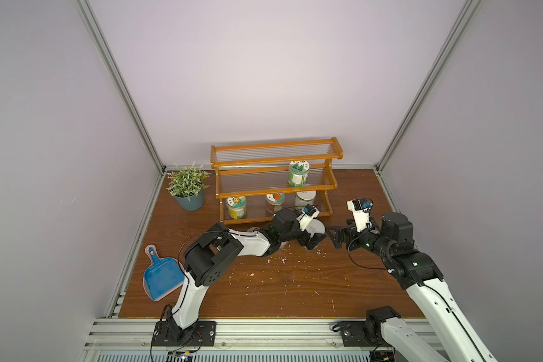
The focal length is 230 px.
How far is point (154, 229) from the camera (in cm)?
101.9
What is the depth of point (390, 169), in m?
1.209
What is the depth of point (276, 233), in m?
0.754
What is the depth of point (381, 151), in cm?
118.2
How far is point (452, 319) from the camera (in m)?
0.433
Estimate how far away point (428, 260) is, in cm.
50.8
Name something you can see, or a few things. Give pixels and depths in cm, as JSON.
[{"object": "green tree lid jar", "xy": [297, 174], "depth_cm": 90.4}, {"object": "potted green plant", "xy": [187, 185], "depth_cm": 96.5}, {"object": "aluminium front rail", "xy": [282, 334], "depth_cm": 76.6}]
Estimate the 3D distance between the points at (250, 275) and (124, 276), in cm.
51.5
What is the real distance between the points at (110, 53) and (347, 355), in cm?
129.7
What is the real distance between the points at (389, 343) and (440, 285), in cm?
25.5
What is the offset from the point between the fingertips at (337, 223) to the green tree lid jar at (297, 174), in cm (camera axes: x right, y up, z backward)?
-9.9, 16.9, -15.8
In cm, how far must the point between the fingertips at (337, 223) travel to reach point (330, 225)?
6.3
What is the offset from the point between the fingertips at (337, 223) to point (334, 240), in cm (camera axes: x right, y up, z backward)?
-3.2, -3.9, 6.7
